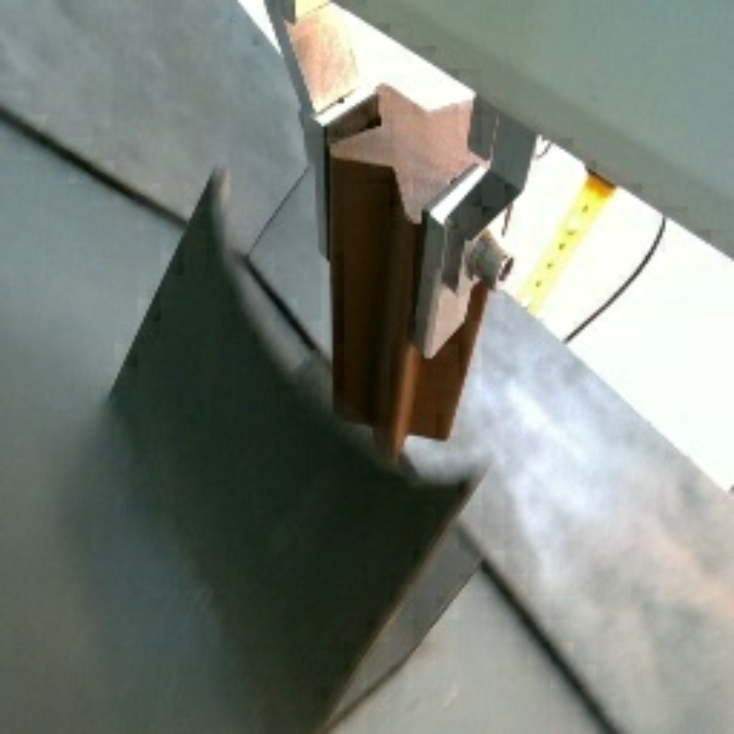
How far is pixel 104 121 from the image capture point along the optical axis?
0.331 m

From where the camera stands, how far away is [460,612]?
245 mm

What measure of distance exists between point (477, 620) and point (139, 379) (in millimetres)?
201

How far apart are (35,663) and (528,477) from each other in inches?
12.77

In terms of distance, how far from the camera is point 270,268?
17.85 inches

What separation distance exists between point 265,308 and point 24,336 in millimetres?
255

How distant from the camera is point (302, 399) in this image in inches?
4.98

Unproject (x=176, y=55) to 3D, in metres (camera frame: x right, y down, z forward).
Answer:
(-0.159, -0.206, 0.388)

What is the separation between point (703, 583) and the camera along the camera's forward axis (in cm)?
31.5

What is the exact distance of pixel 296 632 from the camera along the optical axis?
12.0 centimetres

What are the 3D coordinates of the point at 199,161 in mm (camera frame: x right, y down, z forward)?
(-145, -142, 406)

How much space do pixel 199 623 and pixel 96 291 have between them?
14.8 cm

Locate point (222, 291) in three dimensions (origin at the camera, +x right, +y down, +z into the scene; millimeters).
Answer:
(-45, -19, 147)

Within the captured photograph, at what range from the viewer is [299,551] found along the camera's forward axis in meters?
0.122

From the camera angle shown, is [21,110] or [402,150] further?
[21,110]

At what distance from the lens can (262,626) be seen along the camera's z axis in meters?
0.126

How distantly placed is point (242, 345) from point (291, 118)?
44.4cm

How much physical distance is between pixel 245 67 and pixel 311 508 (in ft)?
1.457

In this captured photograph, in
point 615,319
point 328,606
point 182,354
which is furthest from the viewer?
point 615,319

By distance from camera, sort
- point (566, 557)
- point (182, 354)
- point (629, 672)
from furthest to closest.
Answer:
point (566, 557) > point (629, 672) > point (182, 354)

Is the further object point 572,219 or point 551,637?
point 572,219

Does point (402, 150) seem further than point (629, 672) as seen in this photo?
No

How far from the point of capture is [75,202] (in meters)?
0.275
